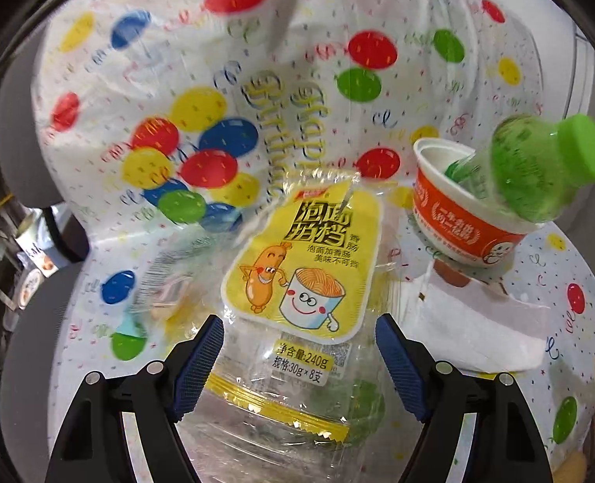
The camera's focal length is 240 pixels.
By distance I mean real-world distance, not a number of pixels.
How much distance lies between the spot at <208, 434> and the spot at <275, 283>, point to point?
10 centimetres
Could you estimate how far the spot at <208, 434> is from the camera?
10 centimetres
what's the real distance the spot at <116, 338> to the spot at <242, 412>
13 centimetres
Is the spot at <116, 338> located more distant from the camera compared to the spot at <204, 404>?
Yes
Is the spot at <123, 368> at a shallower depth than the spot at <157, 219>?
Yes
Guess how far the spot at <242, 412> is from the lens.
11 centimetres
